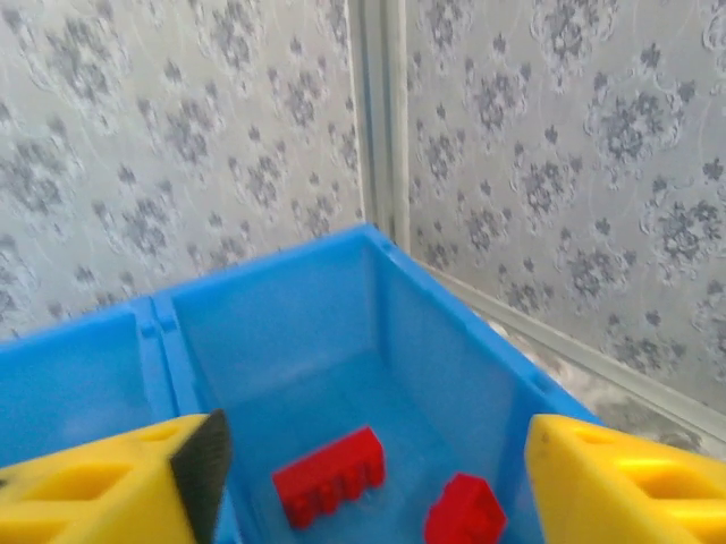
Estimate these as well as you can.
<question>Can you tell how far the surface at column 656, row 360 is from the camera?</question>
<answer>15.0 in</answer>
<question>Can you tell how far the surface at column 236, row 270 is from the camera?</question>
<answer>11.2 in</answer>
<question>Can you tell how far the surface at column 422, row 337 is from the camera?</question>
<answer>11.0 in</answer>
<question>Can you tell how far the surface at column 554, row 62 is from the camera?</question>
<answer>13.3 in</answer>
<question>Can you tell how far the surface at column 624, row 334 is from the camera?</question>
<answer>15.5 in</answer>
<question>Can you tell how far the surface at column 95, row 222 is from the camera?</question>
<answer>13.6 in</answer>
